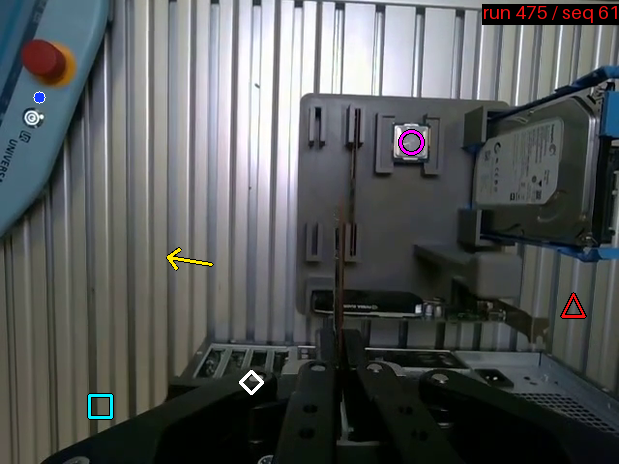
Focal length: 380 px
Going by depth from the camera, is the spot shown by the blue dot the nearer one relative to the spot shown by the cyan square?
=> yes
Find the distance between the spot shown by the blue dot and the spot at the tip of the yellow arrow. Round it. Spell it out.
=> eighteen centimetres
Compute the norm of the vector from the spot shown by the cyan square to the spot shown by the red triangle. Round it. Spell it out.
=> fifty centimetres
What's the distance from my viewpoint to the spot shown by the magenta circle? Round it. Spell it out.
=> thirty-six centimetres
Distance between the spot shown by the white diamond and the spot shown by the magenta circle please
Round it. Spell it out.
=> thirty centimetres
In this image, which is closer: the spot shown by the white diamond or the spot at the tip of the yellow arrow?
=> the spot shown by the white diamond
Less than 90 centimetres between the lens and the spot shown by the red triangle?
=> yes
